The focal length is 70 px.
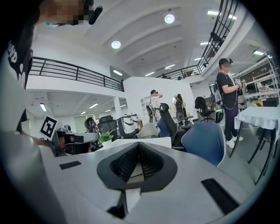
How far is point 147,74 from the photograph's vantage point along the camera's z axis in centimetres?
670.2

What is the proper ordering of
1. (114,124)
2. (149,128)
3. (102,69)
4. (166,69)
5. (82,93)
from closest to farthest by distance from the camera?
1. (149,128)
2. (114,124)
3. (82,93)
4. (102,69)
5. (166,69)

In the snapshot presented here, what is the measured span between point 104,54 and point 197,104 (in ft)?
19.55

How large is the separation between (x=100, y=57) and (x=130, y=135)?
4897 mm

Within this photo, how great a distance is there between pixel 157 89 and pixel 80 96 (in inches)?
158.80

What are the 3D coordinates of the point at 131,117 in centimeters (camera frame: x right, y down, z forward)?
(-44.3, 34.2, 332.7)

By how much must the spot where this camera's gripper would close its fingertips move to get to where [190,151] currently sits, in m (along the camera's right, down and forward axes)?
(0.530, 0.380, 0.420)

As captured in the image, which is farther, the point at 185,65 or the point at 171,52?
the point at 185,65

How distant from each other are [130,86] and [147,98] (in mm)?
1568

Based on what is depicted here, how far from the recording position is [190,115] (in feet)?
8.26

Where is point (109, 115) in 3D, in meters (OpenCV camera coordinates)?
(-0.825, 0.134, 1.685)

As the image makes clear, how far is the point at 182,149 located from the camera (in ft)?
3.56

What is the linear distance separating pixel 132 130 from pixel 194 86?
5174 mm

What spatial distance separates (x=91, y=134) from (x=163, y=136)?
1.50 meters

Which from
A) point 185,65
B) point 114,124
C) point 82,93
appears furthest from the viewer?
point 185,65

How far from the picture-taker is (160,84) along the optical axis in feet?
10.87

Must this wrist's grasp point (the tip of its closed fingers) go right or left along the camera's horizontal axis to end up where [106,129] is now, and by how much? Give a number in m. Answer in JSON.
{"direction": "left", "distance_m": 0.834}

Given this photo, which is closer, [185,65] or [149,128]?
[149,128]

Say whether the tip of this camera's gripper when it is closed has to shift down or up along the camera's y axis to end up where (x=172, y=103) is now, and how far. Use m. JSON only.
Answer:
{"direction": "up", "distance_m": 0.415}

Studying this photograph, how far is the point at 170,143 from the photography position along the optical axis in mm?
478

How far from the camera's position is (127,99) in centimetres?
432.2

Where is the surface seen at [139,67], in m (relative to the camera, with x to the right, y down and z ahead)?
(-0.037, -4.237, 5.800)

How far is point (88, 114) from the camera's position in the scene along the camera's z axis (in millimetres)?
5608

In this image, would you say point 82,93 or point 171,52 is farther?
point 171,52

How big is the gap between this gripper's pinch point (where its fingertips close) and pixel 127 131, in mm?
3048

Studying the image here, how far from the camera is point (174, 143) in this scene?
101.8 cm

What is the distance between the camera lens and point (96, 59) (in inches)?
112.27
